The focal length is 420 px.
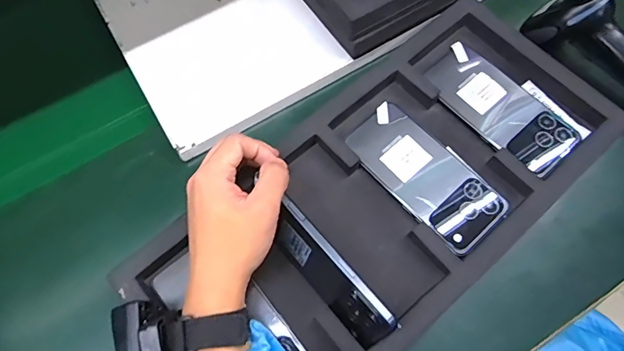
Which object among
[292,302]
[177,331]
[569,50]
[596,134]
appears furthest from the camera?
[569,50]

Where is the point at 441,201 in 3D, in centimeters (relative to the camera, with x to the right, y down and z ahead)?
(12.7, 2.5, 41.0)

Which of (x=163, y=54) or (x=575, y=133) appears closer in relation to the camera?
(x=575, y=133)

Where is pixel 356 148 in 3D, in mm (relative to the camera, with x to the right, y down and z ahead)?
(45, -28, 430)

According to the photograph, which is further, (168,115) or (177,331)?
(168,115)

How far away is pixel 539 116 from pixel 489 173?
82 millimetres

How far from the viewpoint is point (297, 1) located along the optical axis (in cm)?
50.8

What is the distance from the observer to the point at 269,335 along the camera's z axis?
0.338 metres

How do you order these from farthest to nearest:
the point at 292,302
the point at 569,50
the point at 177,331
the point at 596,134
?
1. the point at 569,50
2. the point at 596,134
3. the point at 292,302
4. the point at 177,331

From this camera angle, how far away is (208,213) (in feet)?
1.052

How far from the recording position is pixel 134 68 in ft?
1.552

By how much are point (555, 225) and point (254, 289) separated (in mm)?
300

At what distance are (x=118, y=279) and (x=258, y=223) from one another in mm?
146

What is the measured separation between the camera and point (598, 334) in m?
0.517

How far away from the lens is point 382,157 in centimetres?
43.0

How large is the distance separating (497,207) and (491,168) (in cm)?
4.8

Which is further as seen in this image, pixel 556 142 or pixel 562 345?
pixel 562 345

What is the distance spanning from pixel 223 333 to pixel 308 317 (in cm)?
9.9

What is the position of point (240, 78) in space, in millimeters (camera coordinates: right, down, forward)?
(-81, -110, 481)

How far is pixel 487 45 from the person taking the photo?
1.599 ft

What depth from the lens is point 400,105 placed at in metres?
0.455

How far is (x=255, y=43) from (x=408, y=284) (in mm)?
321

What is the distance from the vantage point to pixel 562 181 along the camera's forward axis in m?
0.408
